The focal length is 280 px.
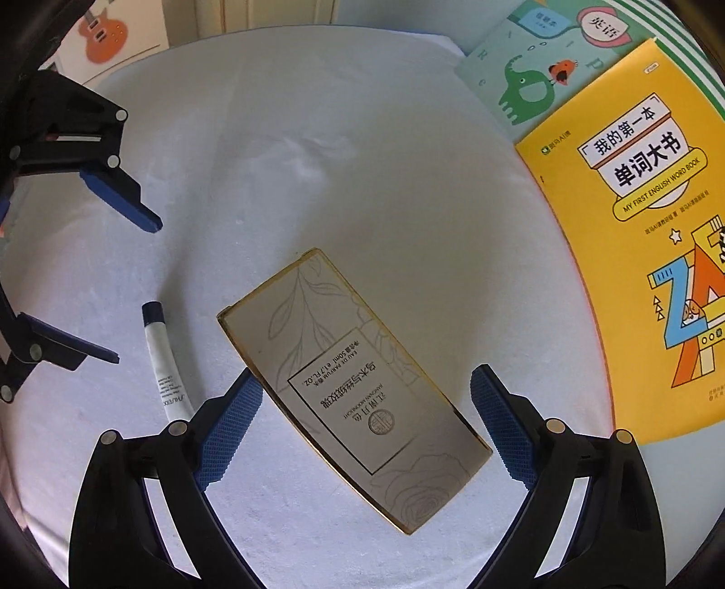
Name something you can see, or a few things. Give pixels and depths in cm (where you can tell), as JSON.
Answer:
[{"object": "box", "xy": [353, 388], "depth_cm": 9.1}, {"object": "green elephant book", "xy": [534, 69]}, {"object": "yellow word book", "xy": [635, 227]}, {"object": "tube", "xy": [162, 363], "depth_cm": 11.4}]

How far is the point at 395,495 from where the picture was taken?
0.080m

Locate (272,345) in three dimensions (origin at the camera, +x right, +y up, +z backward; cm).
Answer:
(-3.2, -1.7, -9.1)

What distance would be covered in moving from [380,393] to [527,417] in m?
0.051

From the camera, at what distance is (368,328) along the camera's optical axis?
9.8 centimetres

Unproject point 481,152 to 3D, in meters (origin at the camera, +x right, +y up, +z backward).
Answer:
(0.109, 0.136, -0.222)

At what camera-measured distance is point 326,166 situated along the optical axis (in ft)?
0.594

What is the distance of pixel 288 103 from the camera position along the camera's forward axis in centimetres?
20.2

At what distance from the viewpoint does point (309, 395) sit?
88mm

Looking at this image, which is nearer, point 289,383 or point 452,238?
point 289,383

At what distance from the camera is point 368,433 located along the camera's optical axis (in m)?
0.086

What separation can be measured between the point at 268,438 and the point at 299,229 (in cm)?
11.9

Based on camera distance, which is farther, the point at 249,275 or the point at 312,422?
the point at 249,275

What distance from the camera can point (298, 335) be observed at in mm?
94

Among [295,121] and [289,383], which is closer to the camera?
[289,383]

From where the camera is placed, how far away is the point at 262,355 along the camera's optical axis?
0.293ft

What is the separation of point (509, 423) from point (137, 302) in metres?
0.197
